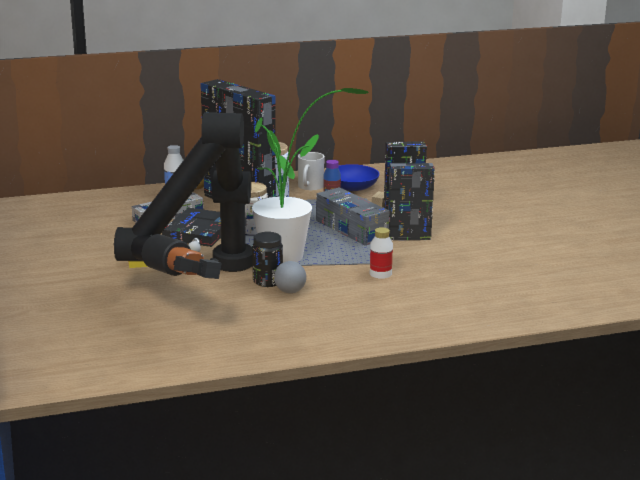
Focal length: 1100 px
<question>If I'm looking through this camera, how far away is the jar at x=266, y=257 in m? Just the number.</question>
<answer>2.27</answer>
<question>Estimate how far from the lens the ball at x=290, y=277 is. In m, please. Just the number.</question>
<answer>2.23</answer>
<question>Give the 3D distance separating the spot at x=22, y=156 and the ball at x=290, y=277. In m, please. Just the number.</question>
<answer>1.00</answer>
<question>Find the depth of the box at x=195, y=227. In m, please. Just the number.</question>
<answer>2.52</answer>
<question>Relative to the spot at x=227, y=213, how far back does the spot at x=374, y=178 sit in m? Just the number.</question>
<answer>0.48</answer>
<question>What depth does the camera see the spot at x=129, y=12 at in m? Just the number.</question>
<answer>5.12</answer>
